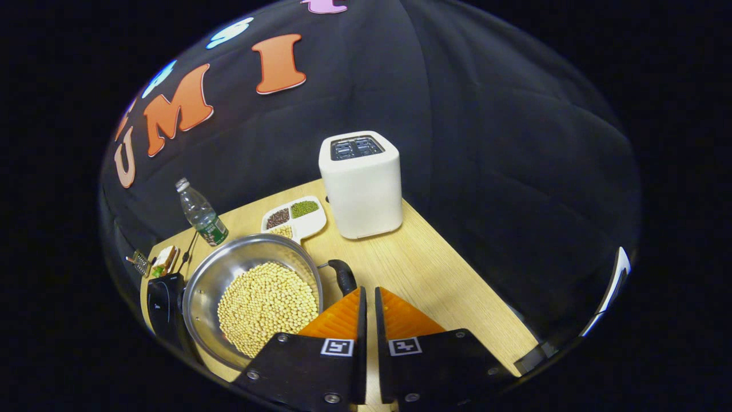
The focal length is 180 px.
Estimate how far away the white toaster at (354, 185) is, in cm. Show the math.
Real span: about 10.8 cm
Endpoints: (326, 191), (401, 177)
Span in pixels = sqrt((401 - 326)^2 + (191 - 177)^2) = 76 px
Distance from the camera = focal length * real span / span in pixels = 180 * 10.8 / 76 = 25.6 cm
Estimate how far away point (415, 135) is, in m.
0.65
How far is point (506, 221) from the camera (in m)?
0.49
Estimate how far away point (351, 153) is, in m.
0.27
